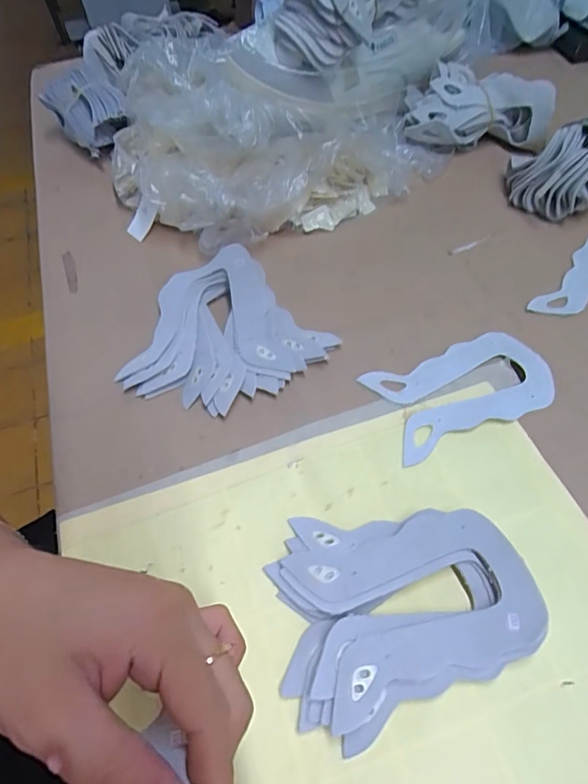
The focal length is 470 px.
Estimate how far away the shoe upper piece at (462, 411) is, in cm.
34.1
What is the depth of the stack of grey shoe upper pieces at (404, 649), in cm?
26.0
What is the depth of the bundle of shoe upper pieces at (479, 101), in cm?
48.7
